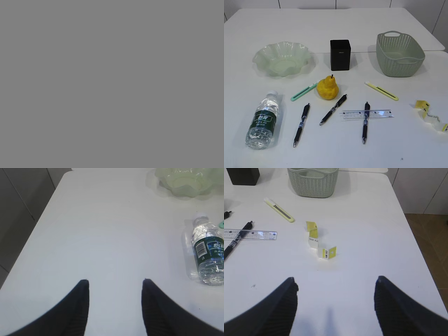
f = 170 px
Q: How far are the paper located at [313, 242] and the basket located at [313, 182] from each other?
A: 20.1 cm.
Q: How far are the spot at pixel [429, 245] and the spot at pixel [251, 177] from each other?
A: 135.9 cm.
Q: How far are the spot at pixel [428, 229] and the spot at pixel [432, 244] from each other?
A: 17.6 cm.
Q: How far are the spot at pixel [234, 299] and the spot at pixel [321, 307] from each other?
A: 16.8 cm.
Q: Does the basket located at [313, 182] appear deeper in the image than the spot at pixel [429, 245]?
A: No.
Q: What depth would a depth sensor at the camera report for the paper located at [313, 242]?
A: 40.8 cm.
